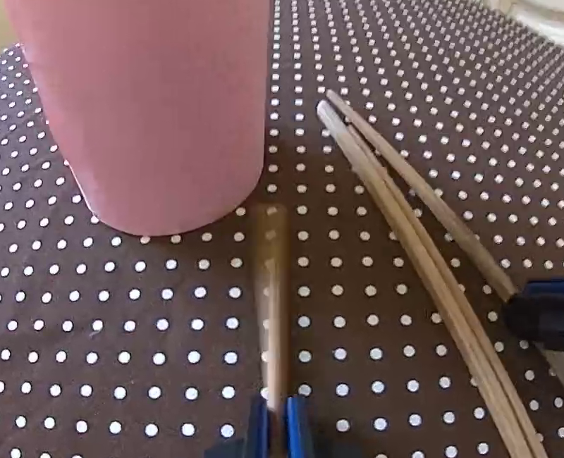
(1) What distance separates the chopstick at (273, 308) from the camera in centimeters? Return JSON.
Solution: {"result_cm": 14.0}
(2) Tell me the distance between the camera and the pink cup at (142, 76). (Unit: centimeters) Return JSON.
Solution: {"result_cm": 10.5}
